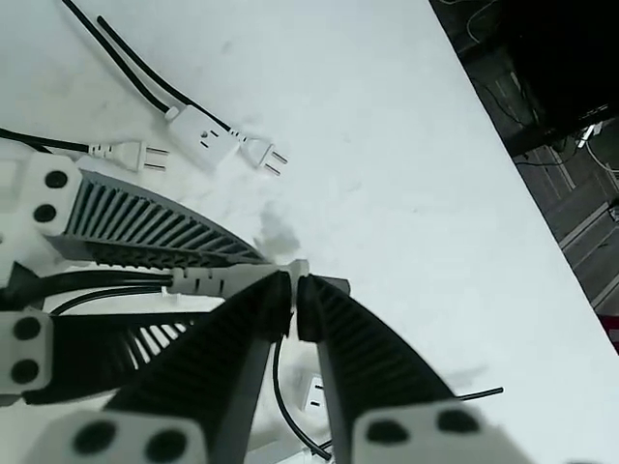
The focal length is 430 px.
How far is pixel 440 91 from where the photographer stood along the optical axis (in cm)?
43.2

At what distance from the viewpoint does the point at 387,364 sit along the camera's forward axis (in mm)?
90

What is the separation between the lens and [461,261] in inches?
16.08

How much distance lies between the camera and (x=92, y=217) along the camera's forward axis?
0.384 feet

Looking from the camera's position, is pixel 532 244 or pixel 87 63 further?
pixel 532 244

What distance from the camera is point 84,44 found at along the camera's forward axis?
12.43 inches

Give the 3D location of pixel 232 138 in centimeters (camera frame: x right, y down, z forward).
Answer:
(-6.9, -7.4, 34.3)

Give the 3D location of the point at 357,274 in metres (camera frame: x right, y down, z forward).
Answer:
(0.031, 0.035, 0.366)

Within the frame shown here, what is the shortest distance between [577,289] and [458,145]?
0.199 m

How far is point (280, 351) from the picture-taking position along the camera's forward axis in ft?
1.090

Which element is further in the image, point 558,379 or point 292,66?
point 558,379

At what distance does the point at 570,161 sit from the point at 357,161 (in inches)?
55.10

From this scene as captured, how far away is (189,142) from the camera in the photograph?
331 millimetres

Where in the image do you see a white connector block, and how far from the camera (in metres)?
(205, 142), 0.335 metres

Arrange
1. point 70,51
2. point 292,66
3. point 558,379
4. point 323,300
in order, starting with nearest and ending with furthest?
1. point 323,300
2. point 70,51
3. point 292,66
4. point 558,379

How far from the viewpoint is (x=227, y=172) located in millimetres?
339

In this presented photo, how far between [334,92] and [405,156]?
0.087 meters

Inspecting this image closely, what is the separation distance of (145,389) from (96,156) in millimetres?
271
